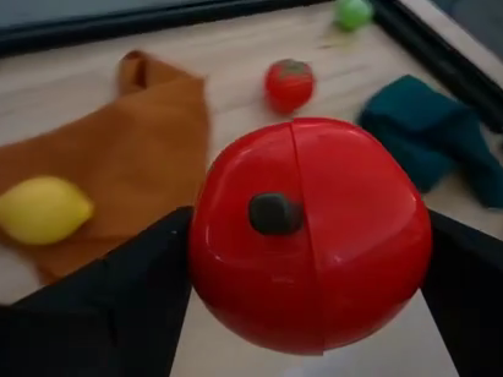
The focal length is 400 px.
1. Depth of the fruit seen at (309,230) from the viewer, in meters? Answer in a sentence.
The fruit seen at (309,230) has a depth from the camera of 0.081 m.
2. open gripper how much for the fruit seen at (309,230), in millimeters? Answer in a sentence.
The width across the fruit seen at (309,230) works out to 54 mm.
